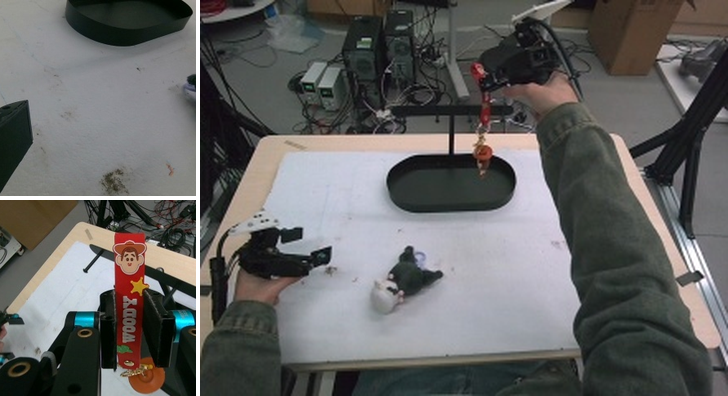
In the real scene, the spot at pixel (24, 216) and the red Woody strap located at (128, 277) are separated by 1.92 metres, point to point.
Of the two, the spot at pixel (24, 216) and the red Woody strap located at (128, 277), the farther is the spot at pixel (24, 216).
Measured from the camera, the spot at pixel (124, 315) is 0.11 metres away.
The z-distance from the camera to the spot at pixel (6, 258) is 1.93 metres.
